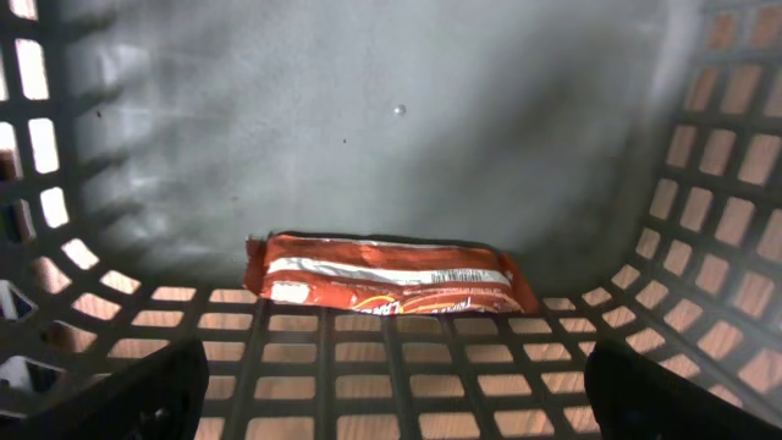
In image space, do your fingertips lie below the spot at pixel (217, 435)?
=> no
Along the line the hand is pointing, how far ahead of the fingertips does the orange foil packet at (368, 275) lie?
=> ~13 cm
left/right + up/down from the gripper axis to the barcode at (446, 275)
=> 3 cm to the right; 7 cm down
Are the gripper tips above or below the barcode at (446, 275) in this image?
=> below
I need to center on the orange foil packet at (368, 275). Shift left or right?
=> left
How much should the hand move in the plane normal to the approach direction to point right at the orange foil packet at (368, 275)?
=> 2 cm to the left; 6 cm down
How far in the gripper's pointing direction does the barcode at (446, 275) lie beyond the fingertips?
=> ~14 cm
